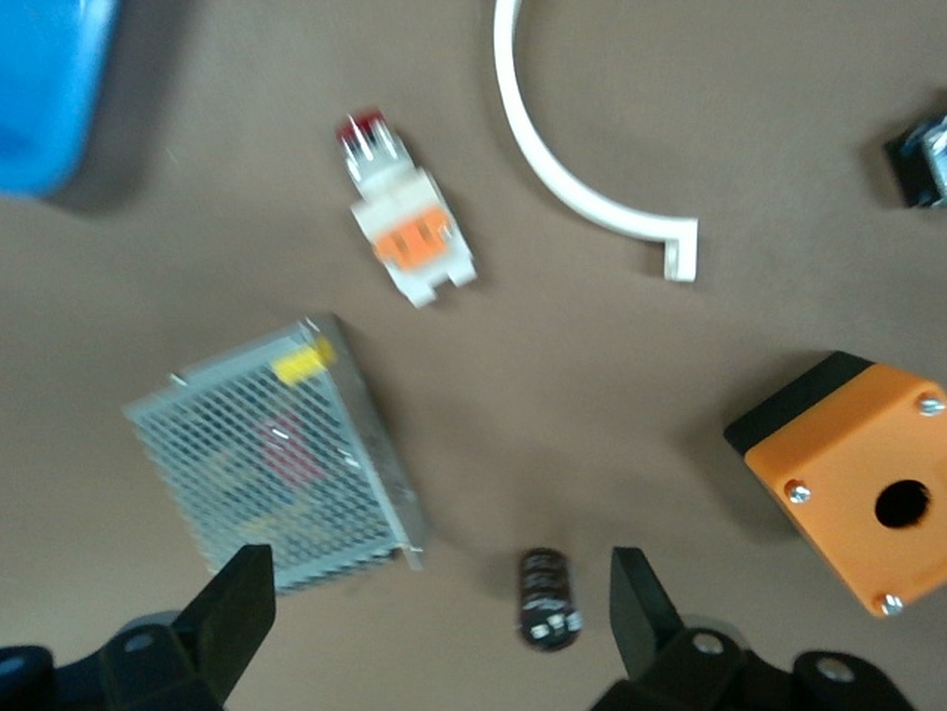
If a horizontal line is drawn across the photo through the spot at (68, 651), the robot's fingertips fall above it.
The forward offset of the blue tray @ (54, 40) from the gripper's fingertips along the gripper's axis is 11.6 centimetres.
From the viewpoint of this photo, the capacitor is 25.7 centimetres away.
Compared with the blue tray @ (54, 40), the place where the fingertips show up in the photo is lower.
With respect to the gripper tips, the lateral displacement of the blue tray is 18.5 centimetres to the left.
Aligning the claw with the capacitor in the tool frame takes 4.3 centimetres to the right and 6.2 centimetres down.
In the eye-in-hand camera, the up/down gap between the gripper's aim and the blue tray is 20.1 centimetres up.
